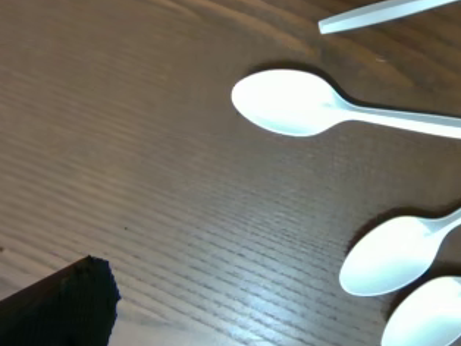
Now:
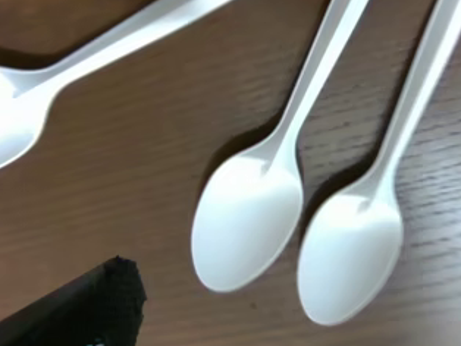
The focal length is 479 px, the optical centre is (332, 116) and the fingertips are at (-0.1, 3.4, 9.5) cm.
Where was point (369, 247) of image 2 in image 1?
[446, 322]
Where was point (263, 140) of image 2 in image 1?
[434, 219]
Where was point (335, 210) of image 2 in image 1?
[442, 286]
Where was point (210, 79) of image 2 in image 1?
[425, 169]
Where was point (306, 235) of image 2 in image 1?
[415, 290]
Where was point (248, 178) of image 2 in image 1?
[412, 234]
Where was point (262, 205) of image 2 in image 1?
[406, 256]
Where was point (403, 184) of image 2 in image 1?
out of view
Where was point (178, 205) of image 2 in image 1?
[350, 224]
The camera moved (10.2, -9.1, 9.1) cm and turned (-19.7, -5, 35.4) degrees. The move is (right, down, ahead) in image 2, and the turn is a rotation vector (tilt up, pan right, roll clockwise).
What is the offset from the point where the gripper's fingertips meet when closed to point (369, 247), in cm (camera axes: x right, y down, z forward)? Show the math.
Match in image 1: (446, 322)
Lens distortion: small
Without the rotation = (446, 322) rotated by (19.7, 5, -35.4) degrees = (530, 48)
Disparity in y = 48 - 247 = -199 px
Pixels from centre = 48 - 116 = -68 px
Depth = (focal length · move down - pixels from centre · move ahead) / disparity = (479 · (-9.1) - (-68) · 9.1) / (-199) = (-4358.9 - (-618.8)) / (-199) = -3740.1 / (-199) = 18.8 cm
Right of the camera = (x - centre x) · depth / focal length = (369 - 332) · 18.8 / 479 = 1.5 cm
Down from the camera = (y - centre y) · depth / focal length = (247 - 116) · 18.8 / 479 = 5.1 cm
Offset = (right, down, depth) - fingertips = (1.5, 5.1, 18.8) - (-0.1, 3.4, 9.5) = (1.6, 1.7, 9.3) cm
Is that point where the fingertips would close? no
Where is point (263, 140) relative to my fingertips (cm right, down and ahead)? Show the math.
Match in image 1: (434, 219)
Lens distortion: small
Without the rotation = (434, 219) rotated by (19.7, 5, -35.4) degrees = (469, -31)
Disparity in x = 469 - 263 = 206 px
Pixels from centre = 469 - 332 = 137 px
Depth = (focal length · move right - pixels from centre · move ahead) / disparity = (479 · 10.2 - 137 · 9.1) / 206 = (4885.8 - 1246.7) / 206 = 3639.1 / 206 = 17.7 cm
Right of the camera = (x - centre x) · depth / focal length = (263 - 332) · 17.7 / 479 = -2.5 cm
Down from the camera = (y - centre y) · depth / focal length = (140 - 116) · 17.7 / 479 = 0.9 cm
Offset = (right, down, depth) - fingertips = (-2.5, 0.9, 17.7) - (-0.1, 3.4, 9.5) = (-2.4, -2.5, 8.2) cm
Is that point where the fingertips would close? no
